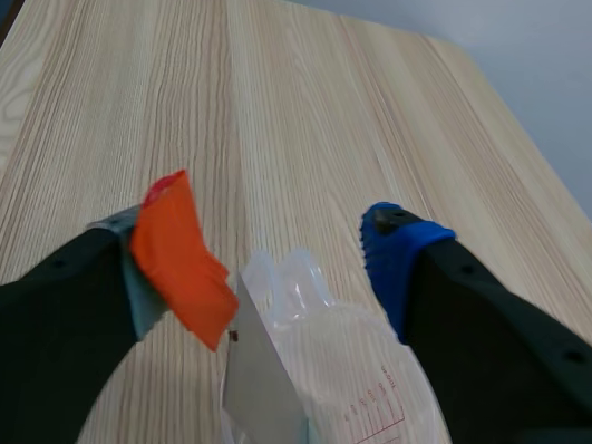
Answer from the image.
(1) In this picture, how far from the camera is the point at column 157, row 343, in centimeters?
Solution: 25.7
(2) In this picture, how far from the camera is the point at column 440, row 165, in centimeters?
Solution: 45.2
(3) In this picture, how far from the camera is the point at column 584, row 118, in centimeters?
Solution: 65.3
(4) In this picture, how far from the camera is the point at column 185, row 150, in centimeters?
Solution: 36.1
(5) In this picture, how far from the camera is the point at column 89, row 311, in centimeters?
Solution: 10.1
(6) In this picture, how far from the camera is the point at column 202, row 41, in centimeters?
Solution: 47.2
